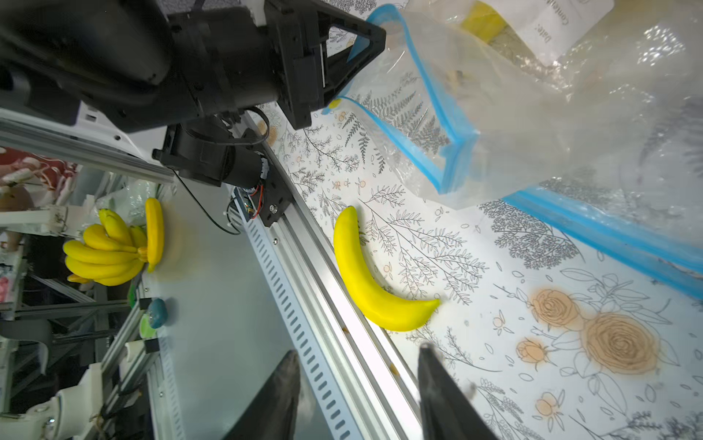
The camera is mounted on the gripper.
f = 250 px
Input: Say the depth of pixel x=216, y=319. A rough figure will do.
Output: Roughly 45 centimetres from the viewpoint.
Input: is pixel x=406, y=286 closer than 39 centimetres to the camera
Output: Yes.
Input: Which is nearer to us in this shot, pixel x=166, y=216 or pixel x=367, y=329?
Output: Pixel x=367, y=329 is nearer.
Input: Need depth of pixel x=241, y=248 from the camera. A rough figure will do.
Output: Estimated at 44 centimetres.
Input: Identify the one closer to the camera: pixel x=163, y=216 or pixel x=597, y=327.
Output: Pixel x=597, y=327.
